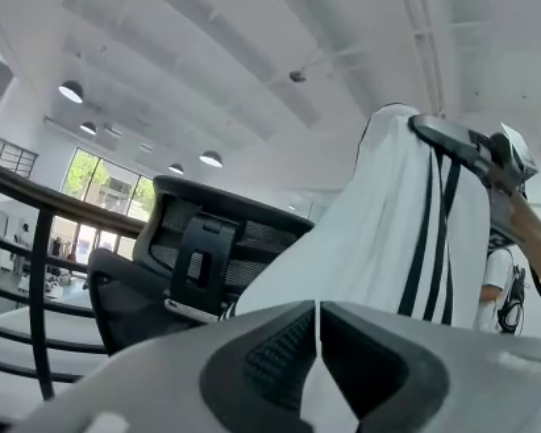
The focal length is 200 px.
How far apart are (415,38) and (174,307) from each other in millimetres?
2658

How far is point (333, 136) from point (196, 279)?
156.16 inches

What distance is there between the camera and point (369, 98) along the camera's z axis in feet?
8.66

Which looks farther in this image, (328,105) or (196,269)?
(328,105)

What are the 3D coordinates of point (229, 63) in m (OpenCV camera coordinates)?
(-0.838, -2.642, 2.995)

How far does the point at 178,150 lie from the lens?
22.275ft

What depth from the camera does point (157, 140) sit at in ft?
20.00

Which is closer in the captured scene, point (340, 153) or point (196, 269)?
point (196, 269)

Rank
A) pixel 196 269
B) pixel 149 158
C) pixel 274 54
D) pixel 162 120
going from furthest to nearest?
1. pixel 149 158
2. pixel 162 120
3. pixel 274 54
4. pixel 196 269

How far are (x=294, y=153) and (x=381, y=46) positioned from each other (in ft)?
9.22

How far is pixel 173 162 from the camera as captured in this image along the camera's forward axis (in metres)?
6.80

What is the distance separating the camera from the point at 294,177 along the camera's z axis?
13.549 feet

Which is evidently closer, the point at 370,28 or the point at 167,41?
the point at 370,28

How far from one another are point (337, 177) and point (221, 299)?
3.42 metres

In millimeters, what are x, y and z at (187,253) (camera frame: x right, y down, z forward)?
(-107, 47, 256)

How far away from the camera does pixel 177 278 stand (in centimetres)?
25.6

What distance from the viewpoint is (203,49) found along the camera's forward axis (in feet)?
9.21

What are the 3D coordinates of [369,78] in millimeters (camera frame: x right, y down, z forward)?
(1355, -2034, 2254)

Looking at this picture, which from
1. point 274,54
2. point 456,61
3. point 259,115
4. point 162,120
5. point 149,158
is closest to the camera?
point 456,61

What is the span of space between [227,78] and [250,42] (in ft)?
3.53

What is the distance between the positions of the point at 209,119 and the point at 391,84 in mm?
4215

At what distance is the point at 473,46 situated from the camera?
928 mm

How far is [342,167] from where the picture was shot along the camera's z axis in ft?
10.82
